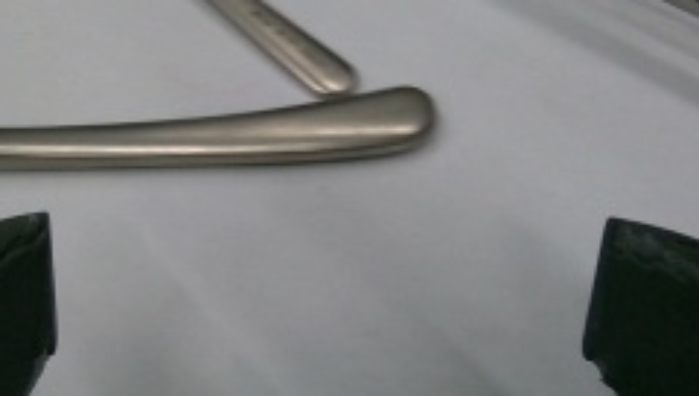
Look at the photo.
Query: How far into the scene is the spot at 292,205, counting from the camera? Round it. Tell me briefly.
Result: Maybe 0.14 m.
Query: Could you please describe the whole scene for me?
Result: Two shiny metal handles, which look like parts of cutlery, lie on a pale, smooth surface. One stretches in from the left edge, and the other slants down from the top to meet it. Two dark gripper fingers are visible at the lower left and lower right.
Query: Could you estimate how far the knife handle seen at 222,138 is from the camera? Round it. Tell me briefly.
Result: Somewhere near 0.15 m.
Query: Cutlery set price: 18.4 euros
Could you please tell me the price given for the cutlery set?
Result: The cutlery set is priced at 18.4 euros.
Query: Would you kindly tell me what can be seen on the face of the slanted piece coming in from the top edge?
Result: Small, blurry dark markings
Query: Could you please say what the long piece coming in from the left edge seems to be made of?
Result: It seems to be made of polished metal, possibly stainless steel.
